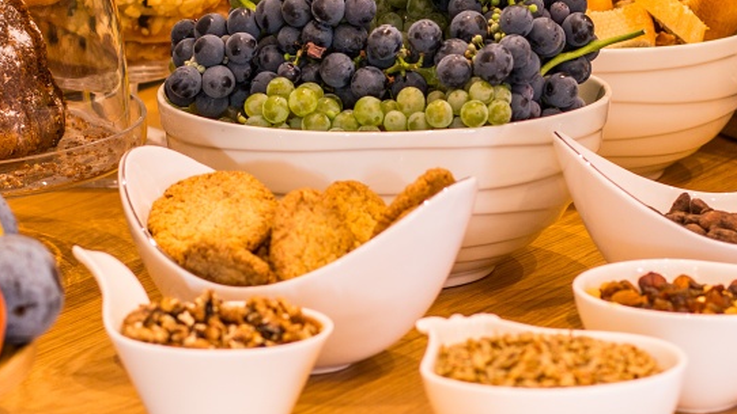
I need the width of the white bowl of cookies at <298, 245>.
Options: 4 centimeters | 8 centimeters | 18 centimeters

18 centimeters

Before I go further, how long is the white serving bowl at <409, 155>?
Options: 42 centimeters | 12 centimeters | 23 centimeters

23 centimeters

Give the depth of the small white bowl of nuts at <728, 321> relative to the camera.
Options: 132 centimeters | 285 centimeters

132 centimeters

